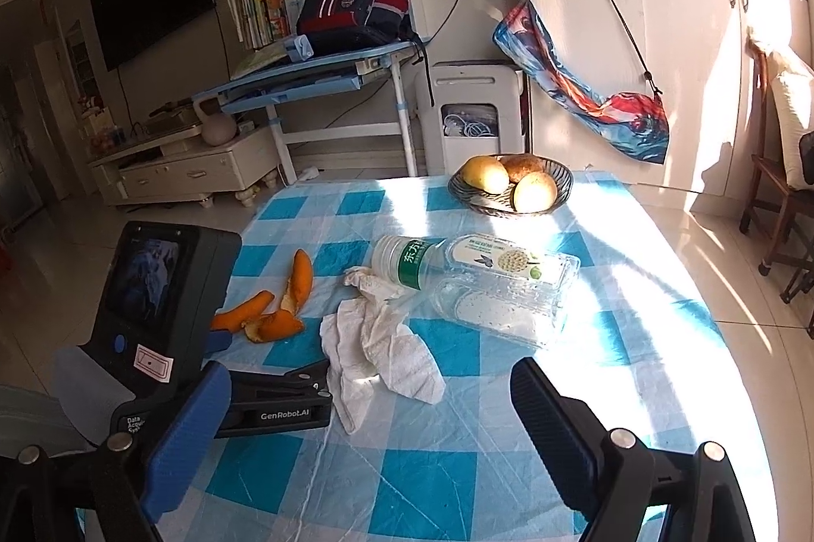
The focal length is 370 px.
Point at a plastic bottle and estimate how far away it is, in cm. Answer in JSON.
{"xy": [481, 281], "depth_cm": 23.1}
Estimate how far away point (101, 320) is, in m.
0.162
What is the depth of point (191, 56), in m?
1.600
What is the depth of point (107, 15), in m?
1.495
